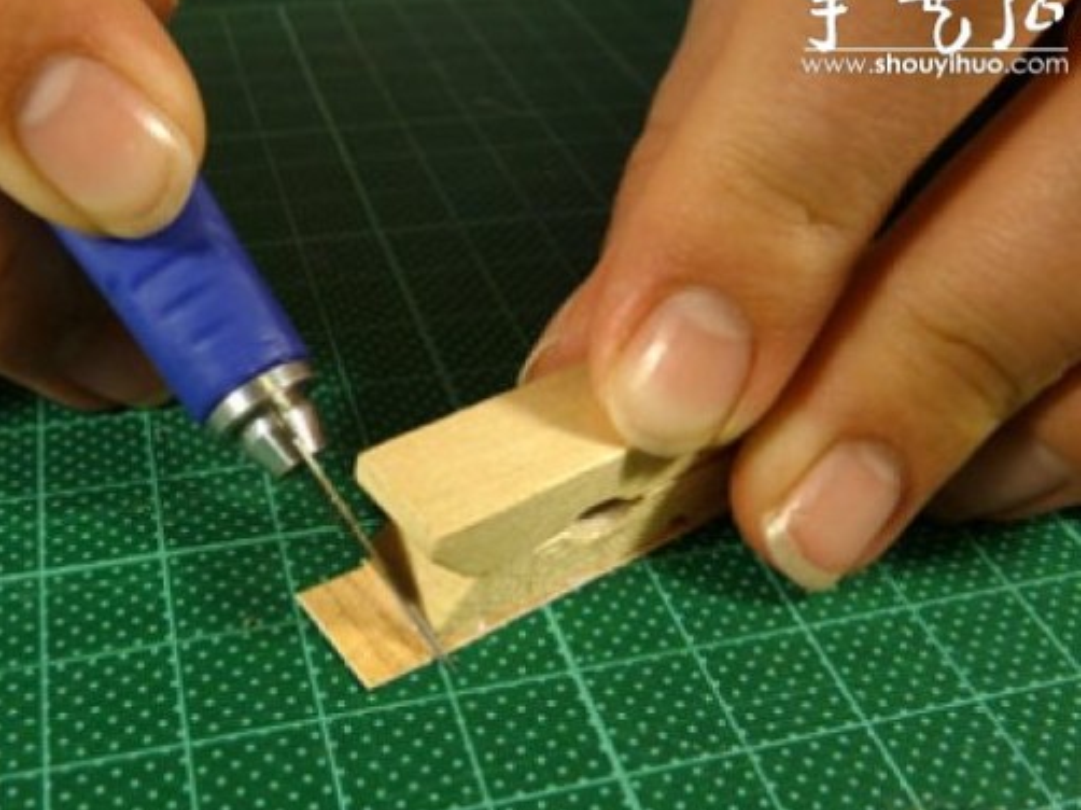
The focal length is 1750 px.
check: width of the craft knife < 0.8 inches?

Yes.

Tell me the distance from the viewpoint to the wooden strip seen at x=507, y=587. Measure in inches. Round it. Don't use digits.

Five inches.

